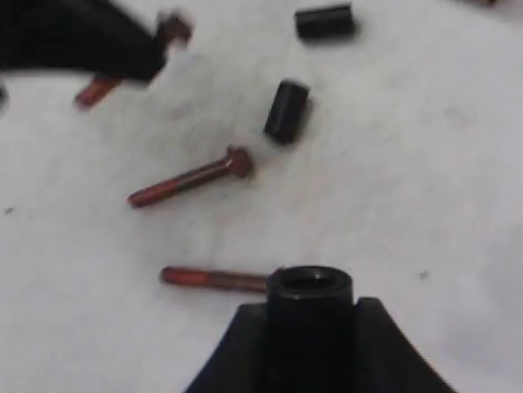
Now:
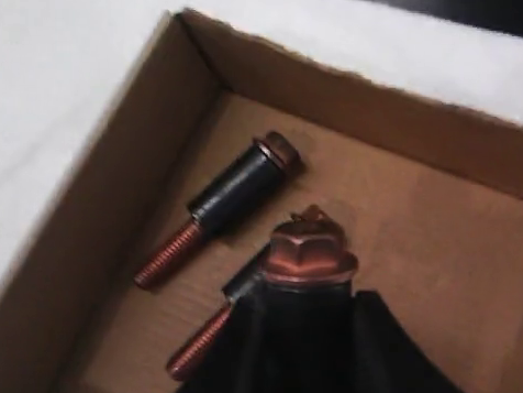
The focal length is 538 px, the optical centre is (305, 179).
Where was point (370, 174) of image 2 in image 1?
out of view
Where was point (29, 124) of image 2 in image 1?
out of view
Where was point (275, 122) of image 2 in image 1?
out of view
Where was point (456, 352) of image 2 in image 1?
out of view
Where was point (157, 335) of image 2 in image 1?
out of view
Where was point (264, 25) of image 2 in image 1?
out of view
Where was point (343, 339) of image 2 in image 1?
on the gripper
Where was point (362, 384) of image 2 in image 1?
on the gripper
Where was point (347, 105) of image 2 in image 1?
out of view
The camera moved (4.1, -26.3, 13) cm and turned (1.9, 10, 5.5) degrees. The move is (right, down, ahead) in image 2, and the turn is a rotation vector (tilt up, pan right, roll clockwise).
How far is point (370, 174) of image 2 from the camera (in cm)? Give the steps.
In image 1: out of view, so can't triangulate
Estimated depth: about 19.7 cm
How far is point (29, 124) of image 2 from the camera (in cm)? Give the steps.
In image 1: out of view, so can't triangulate
Estimated depth: about 22.5 cm
